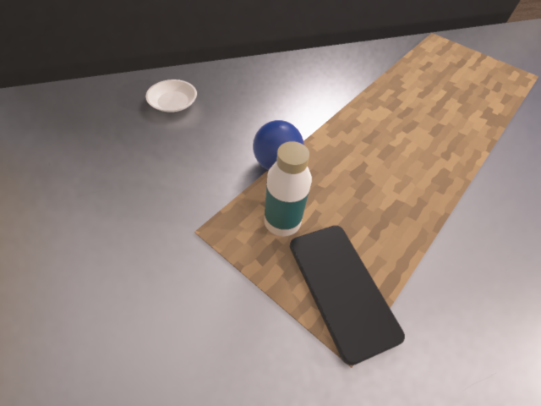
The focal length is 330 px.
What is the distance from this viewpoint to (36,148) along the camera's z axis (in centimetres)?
45.0

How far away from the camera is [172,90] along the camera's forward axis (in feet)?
1.747

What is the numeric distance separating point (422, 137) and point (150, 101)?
418mm

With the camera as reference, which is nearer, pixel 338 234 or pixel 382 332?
pixel 382 332

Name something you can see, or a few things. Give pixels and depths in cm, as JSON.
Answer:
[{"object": "ball", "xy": [273, 140], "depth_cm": 39.6}, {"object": "bottle", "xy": [287, 189], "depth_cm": 32.1}, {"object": "bowl", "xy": [171, 96], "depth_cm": 52.6}, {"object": "phone", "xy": [346, 295], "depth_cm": 34.3}]

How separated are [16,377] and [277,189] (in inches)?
11.34

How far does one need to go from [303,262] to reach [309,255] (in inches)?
0.46

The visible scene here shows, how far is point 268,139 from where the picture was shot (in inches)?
15.68

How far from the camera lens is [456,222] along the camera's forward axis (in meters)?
0.420

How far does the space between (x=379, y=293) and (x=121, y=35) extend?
69.5 centimetres

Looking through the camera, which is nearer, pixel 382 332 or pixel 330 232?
pixel 382 332

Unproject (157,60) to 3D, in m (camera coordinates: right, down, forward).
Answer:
(-0.255, -0.322, 0.746)

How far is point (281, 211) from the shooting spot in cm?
34.9

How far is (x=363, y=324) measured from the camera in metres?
0.327

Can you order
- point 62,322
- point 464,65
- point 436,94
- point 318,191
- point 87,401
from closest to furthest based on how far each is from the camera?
point 87,401, point 62,322, point 318,191, point 436,94, point 464,65

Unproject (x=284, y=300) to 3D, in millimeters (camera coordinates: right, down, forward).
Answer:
(15, 102, 344)

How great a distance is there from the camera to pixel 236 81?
1.853ft

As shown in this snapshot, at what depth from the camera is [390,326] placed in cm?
32.7
